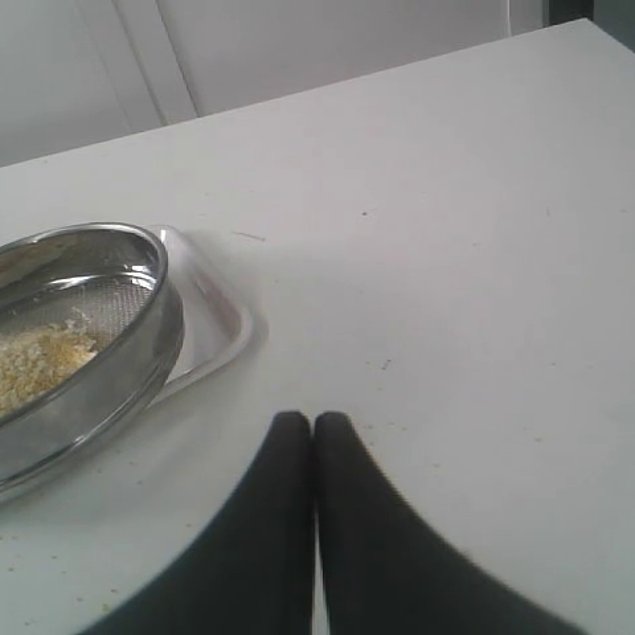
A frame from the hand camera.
Prompt: How far ahead, along the approach direction, is the tray near (216, 311) from the gripper fingers?
A. 13.9 cm
B. 28.7 cm
Response: B. 28.7 cm

Prompt: Tell me the sideways offset of the tray near (216, 311) relative to the end effector.
A. 5.2 cm left
B. 5.2 cm right
Response: A. 5.2 cm left

